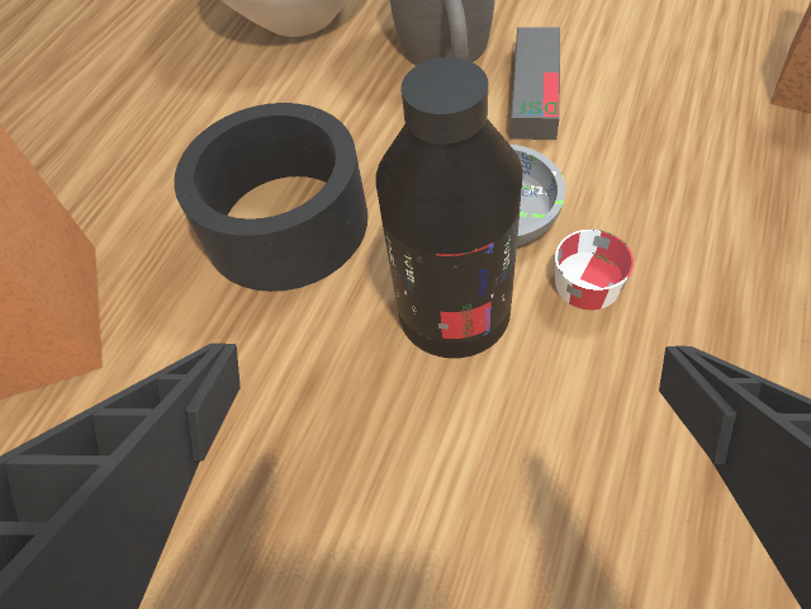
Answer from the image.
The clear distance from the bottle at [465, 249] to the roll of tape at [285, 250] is 38 mm.
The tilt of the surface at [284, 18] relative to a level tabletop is 55°.
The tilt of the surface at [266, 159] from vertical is 0°.
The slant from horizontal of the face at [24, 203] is 90°.
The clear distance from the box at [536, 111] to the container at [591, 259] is 89 mm.
